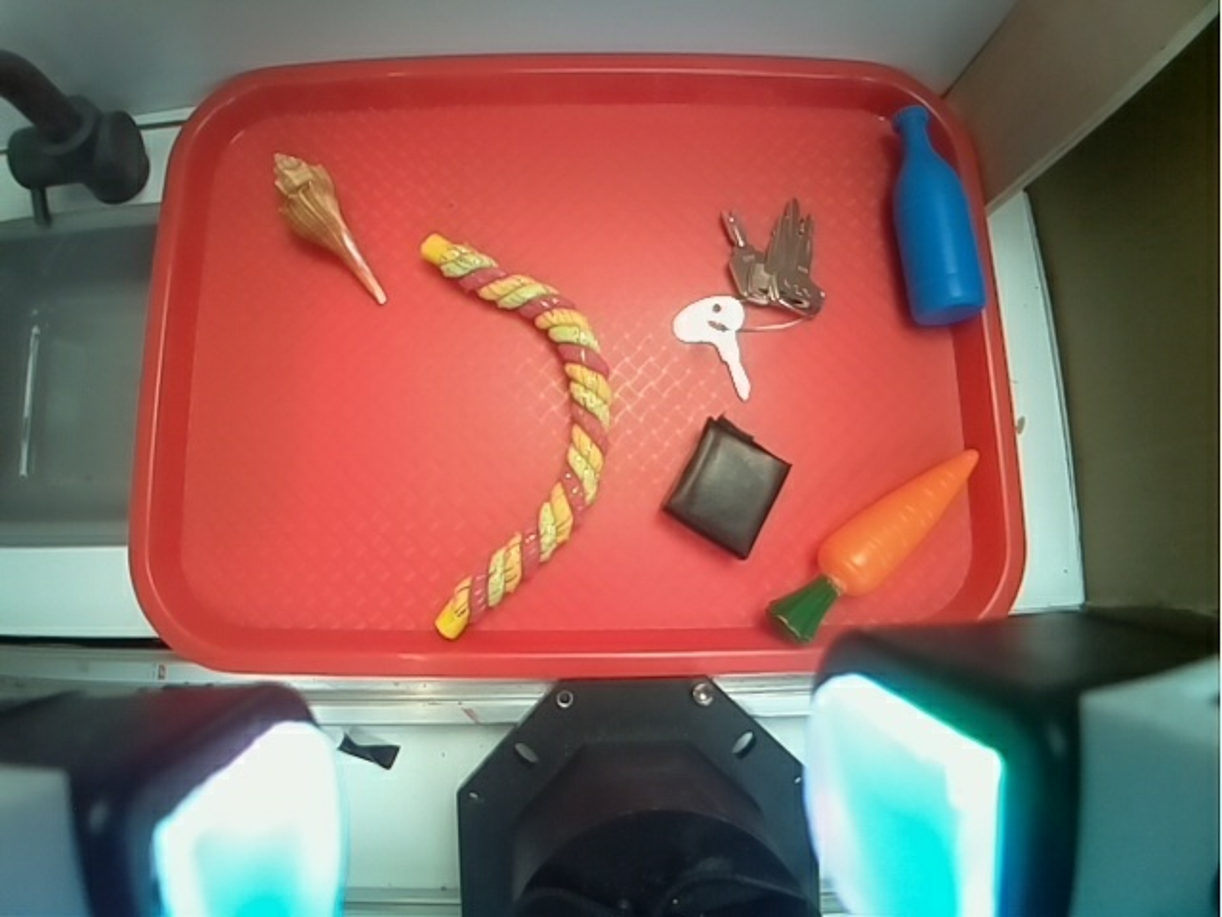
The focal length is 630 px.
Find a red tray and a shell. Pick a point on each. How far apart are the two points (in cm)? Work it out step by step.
Red tray: at (230, 631), depth ≈ 28.9 cm
Shell: at (325, 226), depth ≈ 29.7 cm
Offset across the image ≈ 19.7 cm
Depth offset = 29.7 - 28.9 = 0.8 cm
Straight-line distance = √(offset across the image² + depth offset²) = √(19.7² + 0.8²) = 19.7 cm
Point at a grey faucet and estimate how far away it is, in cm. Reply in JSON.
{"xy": [69, 136], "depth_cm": 28.9}
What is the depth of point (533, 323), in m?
0.31
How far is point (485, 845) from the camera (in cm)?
26.2
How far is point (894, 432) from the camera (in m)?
0.31
